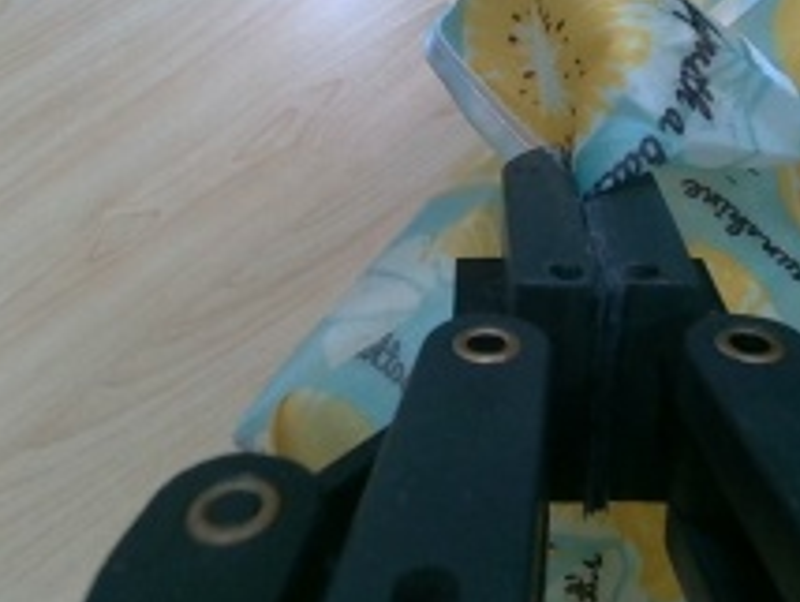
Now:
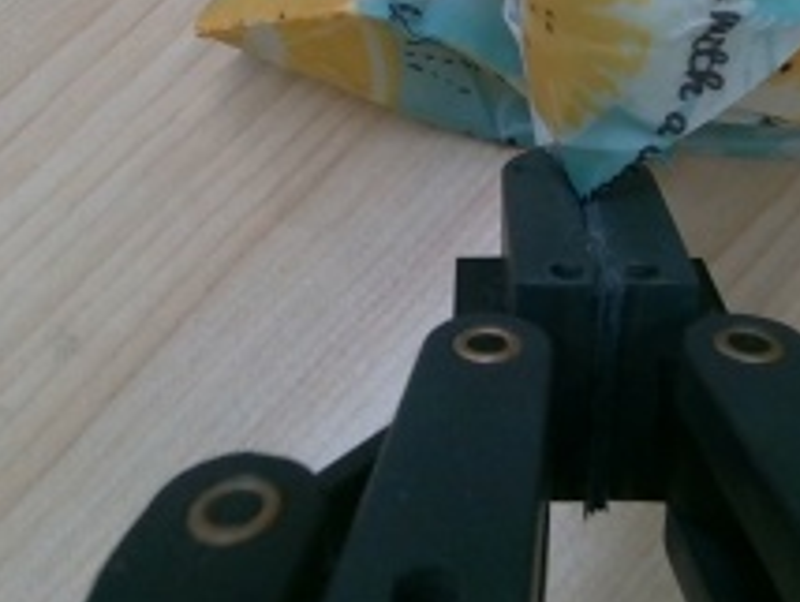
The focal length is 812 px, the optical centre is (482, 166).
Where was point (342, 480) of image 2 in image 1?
on the gripper
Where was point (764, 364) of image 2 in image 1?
on the gripper
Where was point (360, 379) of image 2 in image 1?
out of view
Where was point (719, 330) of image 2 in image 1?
on the gripper
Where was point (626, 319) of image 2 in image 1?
on the gripper
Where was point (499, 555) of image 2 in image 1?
on the gripper
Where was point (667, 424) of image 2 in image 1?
on the gripper
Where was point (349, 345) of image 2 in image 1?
out of view
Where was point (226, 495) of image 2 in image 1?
on the gripper
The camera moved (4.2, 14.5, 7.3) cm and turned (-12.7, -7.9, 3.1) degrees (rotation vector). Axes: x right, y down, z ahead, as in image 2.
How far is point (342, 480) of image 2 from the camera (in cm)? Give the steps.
Same point in image 1: it moves with the camera, so can't triangulate
Depth by eye ≈ 6.8 cm
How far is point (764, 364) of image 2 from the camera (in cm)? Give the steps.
Same point in image 1: it moves with the camera, so can't triangulate
Depth by eye ≈ 6.9 cm
